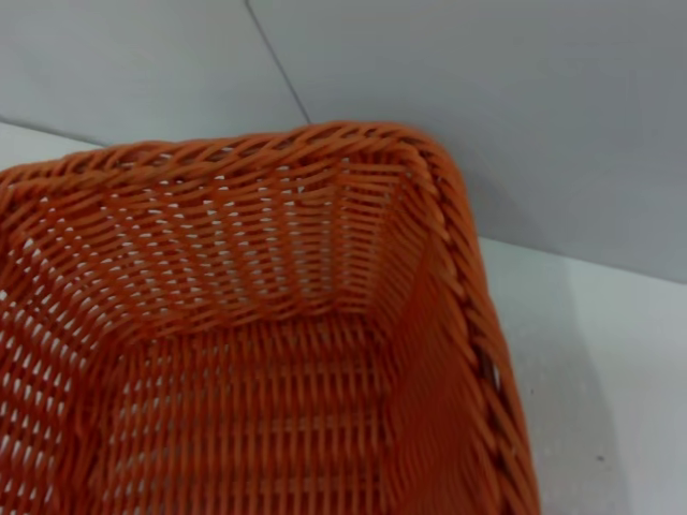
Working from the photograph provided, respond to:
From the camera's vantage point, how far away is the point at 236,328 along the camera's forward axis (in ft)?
1.17

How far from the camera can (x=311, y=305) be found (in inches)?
13.73

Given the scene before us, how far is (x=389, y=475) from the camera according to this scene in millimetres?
288

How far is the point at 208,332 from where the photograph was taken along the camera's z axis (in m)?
0.36

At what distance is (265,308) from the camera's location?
1.151 feet

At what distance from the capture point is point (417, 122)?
0.29 meters

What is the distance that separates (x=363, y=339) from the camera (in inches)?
13.09

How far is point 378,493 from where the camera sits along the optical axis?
28.8cm
